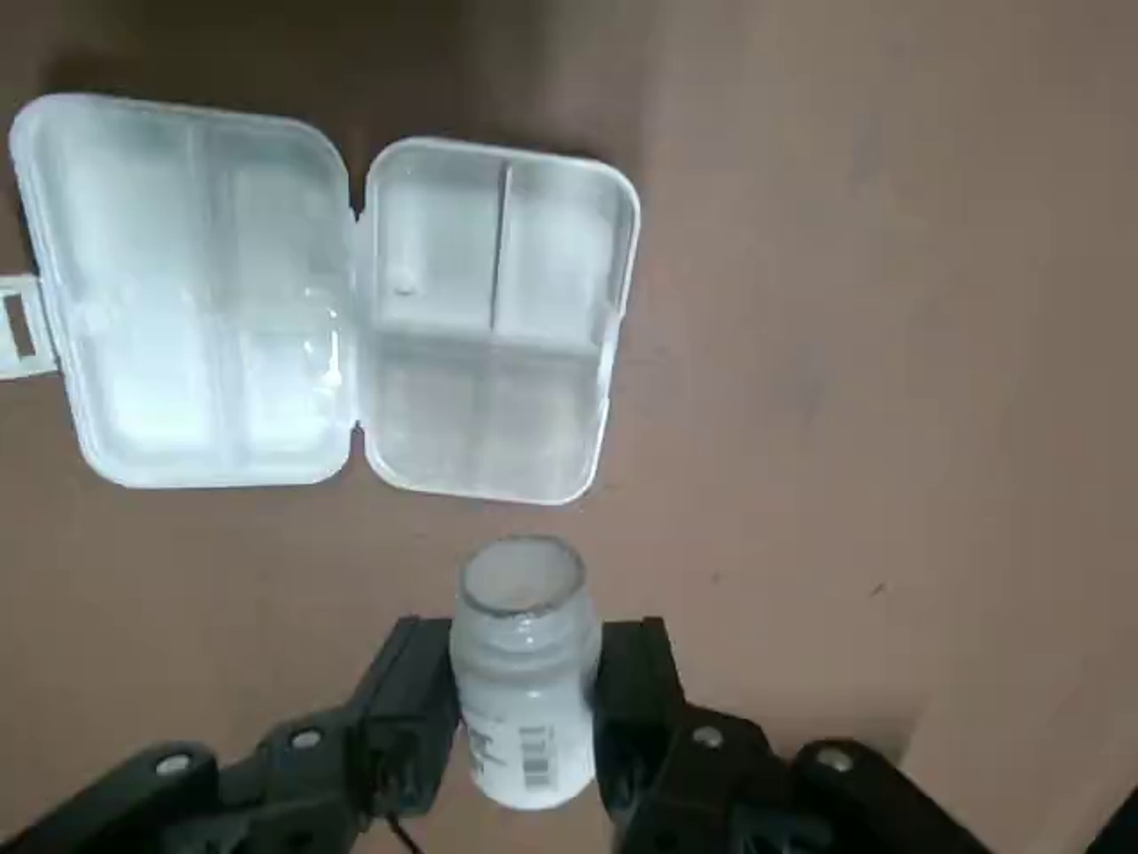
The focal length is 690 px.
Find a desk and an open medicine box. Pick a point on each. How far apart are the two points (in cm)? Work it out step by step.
Desk: pixel (854, 356), depth ~ 24.7 cm
Open medicine box: pixel (480, 321), depth ~ 20.6 cm
Offset in the image plane ~ 12.9 cm
Depth offset = 24.7 - 20.6 = 4.1 cm
Total distance = sqrt(offset in the image plane**2 + depth offset**2) = sqrt(12.9**2 + 4.1**2) = 13.5 cm
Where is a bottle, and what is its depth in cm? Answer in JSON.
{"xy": [518, 602], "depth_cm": 11.5}
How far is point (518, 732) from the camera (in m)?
0.12
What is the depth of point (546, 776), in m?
0.13
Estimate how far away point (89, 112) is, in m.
0.16
